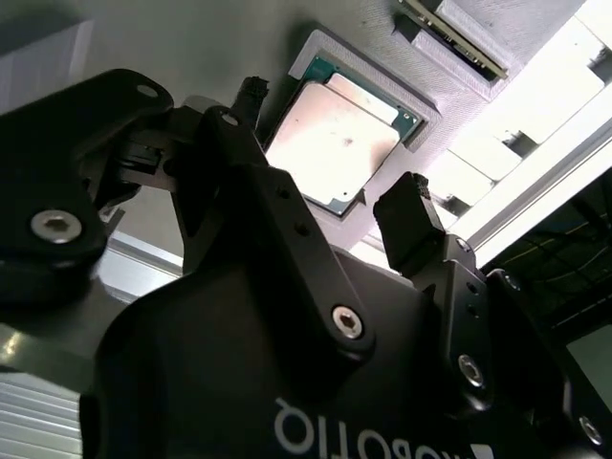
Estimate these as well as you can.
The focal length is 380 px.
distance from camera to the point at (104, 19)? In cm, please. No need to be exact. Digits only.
14
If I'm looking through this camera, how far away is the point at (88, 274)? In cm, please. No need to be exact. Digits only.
6
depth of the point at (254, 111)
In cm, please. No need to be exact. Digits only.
13
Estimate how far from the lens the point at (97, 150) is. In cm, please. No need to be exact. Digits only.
8
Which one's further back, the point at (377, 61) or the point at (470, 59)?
point at (377, 61)
